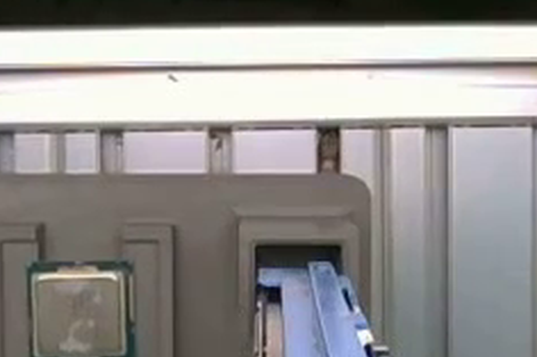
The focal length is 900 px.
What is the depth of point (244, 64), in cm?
33.2
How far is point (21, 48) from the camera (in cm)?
32.9
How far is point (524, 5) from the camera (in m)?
1.16
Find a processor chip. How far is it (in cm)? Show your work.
Position in the image: (80, 319)
Opposite edges: (30, 316), (130, 316)
Span in pixels = 130 - 30 = 100 px
True span: about 3.5 cm
Distance from the camera = focal length * true span / span in pixels = 900 * 3.5 / 100 = 31.5 cm
